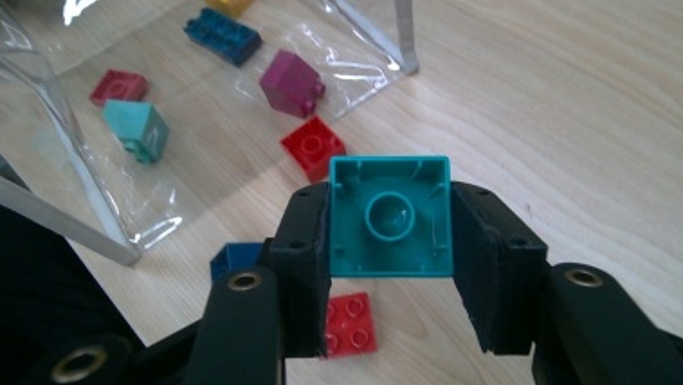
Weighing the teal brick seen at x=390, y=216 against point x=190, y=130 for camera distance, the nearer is the teal brick seen at x=390, y=216.
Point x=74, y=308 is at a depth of 0.35m.
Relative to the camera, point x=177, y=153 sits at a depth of 0.29m.
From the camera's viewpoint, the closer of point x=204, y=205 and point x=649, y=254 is point x=649, y=254.
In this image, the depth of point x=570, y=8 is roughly 0.30m.
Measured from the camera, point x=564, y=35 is 0.29m away.
